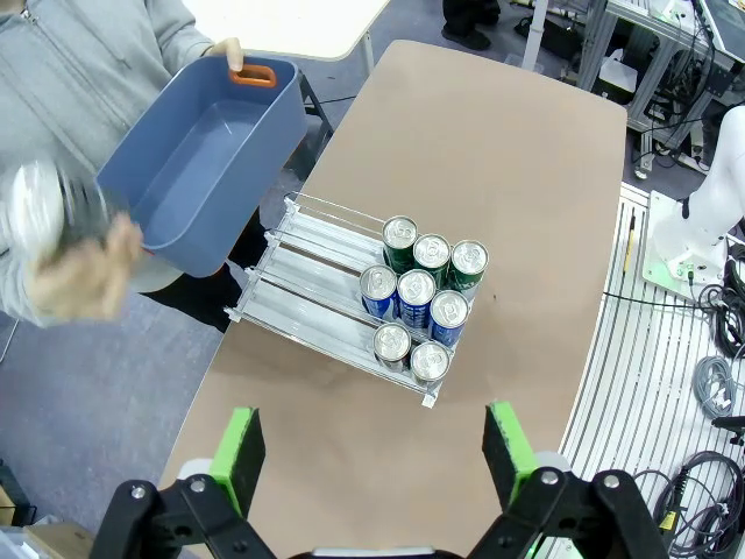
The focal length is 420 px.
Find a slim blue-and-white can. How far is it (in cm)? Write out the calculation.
Position in the image: (378, 278)
Opposite edges: (361, 293), (395, 292)
Size in the image = sqrt((395 - 361)^2 + (293 - 292)^2) = 34 px
Actual size: about 4.5 cm
Distance = focal length * actual size / size in the image = 420 * 4.5 / 34 = 55.6 cm
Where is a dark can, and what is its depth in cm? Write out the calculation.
Position in the image: (448, 309)
Opposite edges: (431, 311), (464, 322)
Size in the image = sqrt((464 - 431)^2 + (322 - 311)^2) = 35 px
Actual size: about 4.6 cm
Distance = focal length * actual size / size in the image = 420 * 4.6 / 35 = 55.2 cm
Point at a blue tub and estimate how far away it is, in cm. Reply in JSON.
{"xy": [192, 169], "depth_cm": 56.5}
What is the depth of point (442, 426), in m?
0.63
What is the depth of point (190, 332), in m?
1.65
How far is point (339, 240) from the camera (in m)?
0.74
